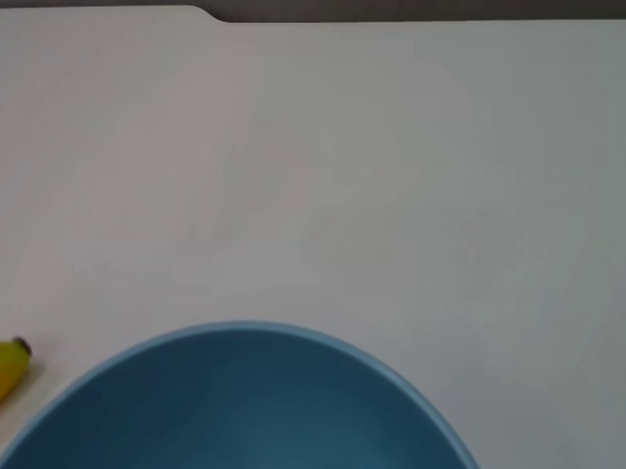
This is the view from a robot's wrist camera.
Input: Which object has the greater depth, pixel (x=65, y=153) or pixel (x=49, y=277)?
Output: Pixel (x=65, y=153)
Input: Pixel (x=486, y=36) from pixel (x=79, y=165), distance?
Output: 11.8 inches
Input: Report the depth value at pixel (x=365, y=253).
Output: 14.7 inches
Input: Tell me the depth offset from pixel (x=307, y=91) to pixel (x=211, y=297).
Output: -3.8 inches
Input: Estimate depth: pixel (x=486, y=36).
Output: 18.2 inches
